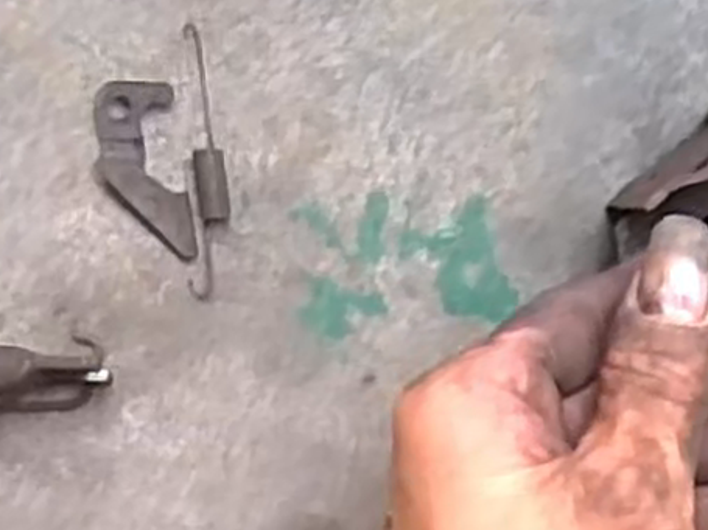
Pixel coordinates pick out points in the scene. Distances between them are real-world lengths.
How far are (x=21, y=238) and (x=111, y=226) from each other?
1.08 inches

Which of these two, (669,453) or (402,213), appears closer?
(669,453)

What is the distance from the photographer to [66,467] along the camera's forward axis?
34.1 centimetres

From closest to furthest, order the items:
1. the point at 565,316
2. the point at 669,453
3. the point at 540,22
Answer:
the point at 669,453, the point at 565,316, the point at 540,22

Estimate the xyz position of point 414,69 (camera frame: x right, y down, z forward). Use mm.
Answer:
(17, -55, 331)

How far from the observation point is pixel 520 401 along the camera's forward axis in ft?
0.84

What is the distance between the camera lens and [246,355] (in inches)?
13.30

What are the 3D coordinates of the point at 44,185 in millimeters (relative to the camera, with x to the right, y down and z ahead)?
(-91, -23, 335)

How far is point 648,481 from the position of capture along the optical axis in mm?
236

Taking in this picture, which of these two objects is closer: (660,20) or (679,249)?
(679,249)

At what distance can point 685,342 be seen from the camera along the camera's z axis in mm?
261

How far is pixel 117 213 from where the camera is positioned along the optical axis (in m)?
0.34

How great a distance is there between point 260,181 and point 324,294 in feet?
0.12

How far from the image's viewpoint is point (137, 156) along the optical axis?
1.091 ft

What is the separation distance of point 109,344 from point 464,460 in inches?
5.21

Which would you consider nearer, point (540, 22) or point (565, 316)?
point (565, 316)

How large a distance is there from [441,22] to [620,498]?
15.2 centimetres

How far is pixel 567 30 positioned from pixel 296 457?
0.468ft

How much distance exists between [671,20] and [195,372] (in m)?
0.17

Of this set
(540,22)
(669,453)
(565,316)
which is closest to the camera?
(669,453)

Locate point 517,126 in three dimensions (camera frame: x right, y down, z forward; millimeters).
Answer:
(45, -38, 332)

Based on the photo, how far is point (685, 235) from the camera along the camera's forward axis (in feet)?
0.89

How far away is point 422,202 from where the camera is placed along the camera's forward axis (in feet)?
1.10
